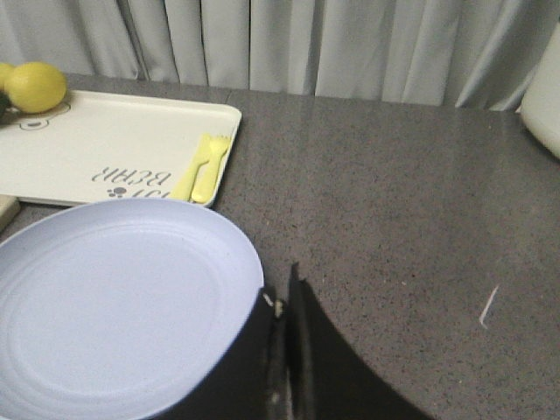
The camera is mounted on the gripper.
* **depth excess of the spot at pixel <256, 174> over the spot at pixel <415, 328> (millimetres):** 169
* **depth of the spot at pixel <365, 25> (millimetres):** 660
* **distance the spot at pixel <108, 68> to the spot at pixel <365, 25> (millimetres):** 436
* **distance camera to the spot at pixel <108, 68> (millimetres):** 750
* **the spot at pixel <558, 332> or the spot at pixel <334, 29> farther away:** spot at pixel <334, 29>
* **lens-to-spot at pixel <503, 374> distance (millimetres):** 325
